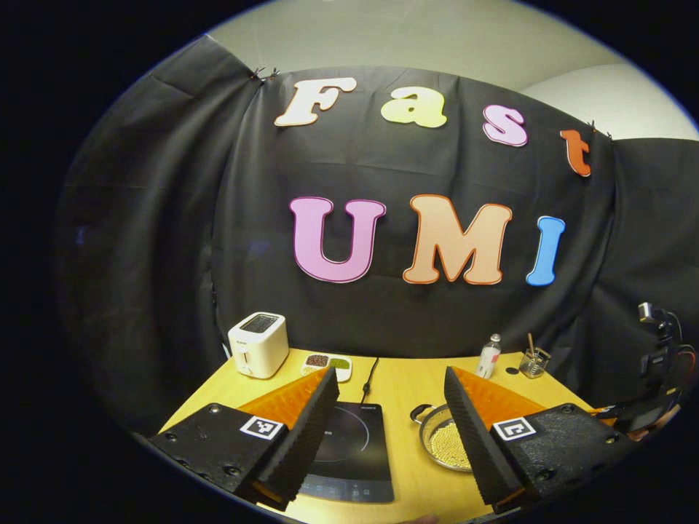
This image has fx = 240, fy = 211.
point x=417, y=421 distance to camera: 39.3 centimetres
depth to point x=473, y=311: 67.3 centimetres
depth at point x=239, y=247: 77.8 centimetres
